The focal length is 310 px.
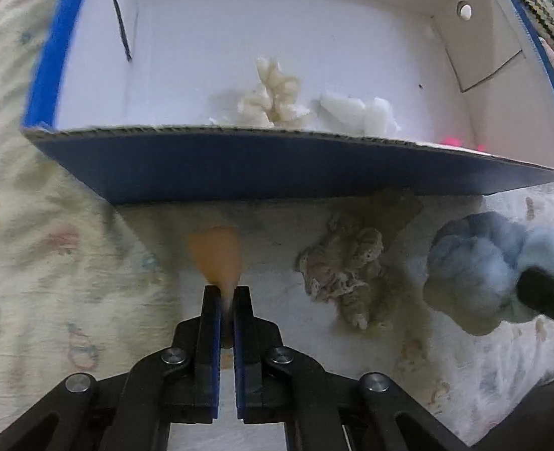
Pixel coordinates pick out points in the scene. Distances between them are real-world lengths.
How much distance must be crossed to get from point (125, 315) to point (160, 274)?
3.1 centimetres

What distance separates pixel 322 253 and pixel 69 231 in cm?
15.8

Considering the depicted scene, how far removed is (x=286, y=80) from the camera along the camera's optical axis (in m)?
0.173

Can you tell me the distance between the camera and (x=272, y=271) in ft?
0.601

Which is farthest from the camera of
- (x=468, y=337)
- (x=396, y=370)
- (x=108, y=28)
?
(x=468, y=337)

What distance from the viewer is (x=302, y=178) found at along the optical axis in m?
0.138

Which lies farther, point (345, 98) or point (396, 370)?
point (345, 98)

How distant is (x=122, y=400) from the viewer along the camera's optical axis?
0.188 ft

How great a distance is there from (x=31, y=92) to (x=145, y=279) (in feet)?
0.391

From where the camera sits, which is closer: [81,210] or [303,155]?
[303,155]

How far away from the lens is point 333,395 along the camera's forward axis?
68 millimetres

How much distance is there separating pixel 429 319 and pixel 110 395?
0.695 ft

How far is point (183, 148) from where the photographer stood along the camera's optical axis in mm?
87

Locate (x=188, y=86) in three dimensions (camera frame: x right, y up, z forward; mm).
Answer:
(-60, 98, 195)

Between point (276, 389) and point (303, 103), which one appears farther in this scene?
point (303, 103)

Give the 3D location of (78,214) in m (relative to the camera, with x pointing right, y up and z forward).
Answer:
(-0.118, 0.006, 0.158)

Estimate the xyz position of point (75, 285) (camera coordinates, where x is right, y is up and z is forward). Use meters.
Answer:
(-0.114, -0.036, 0.148)

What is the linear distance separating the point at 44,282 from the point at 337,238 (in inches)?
7.32

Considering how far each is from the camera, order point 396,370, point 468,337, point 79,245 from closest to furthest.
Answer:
point 79,245, point 396,370, point 468,337

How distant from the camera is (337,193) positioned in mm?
187

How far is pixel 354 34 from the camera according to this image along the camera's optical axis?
0.240 m

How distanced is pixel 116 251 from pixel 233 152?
0.353ft

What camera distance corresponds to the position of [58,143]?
0.070m
